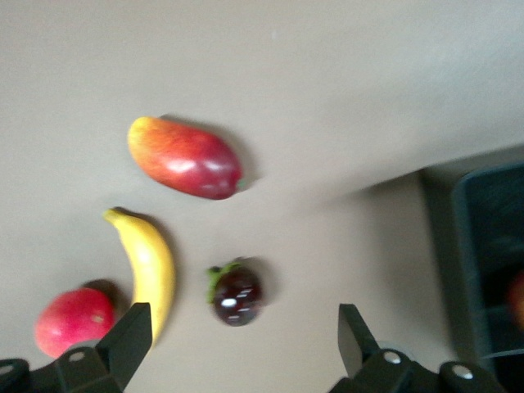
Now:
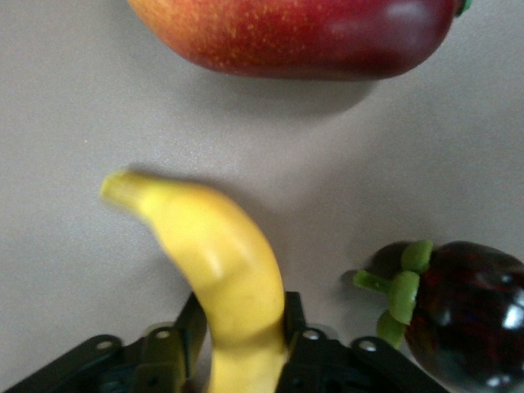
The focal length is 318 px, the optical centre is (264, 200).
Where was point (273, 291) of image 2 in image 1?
[162, 270]
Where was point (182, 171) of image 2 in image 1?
[140, 213]
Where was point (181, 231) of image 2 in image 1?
[131, 240]
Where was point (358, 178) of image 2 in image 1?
[212, 232]
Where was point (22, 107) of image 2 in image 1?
[81, 174]
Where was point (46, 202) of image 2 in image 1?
[83, 213]
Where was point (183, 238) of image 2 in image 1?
[131, 243]
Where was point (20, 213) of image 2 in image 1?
[72, 215]
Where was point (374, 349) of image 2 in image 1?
on the gripper
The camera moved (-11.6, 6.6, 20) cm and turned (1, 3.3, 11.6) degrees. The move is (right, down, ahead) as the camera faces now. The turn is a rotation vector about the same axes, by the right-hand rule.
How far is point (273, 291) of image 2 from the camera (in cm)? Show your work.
Same point in image 1: (162, 270)
Lens distortion: small
Without the rotation = (162, 270) rotated by (-1, -3.3, -11.6) degrees = (158, 299)
Shift in x = 158 - 273 = -115 px
Pixels from centre = 158 - 264 = -106 px
Depth = (focal length * move right - pixels from centre * move ahead) / shift = (318 * (-11.6) - (-106) * 20) / (-115) = (-3688.8 - (-2120)) / (-115) = -1568.8 / (-115) = 13.6 cm
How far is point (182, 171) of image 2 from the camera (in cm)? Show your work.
Same point in image 1: (140, 213)
Lens distortion: small
Without the rotation = (140, 213) rotated by (-1, -3.3, -11.6) degrees = (124, 246)
Shift in y = 246 - 171 = 75 px
Pixels from centre = 246 - 200 = 46 px
Depth = (focal length * move down - pixels from centre * move ahead) / shift = (318 * 6.6 - 46 * 20) / 75 = (2098.8 - 920) / 75 = 1178.8 / 75 = 15.7 cm
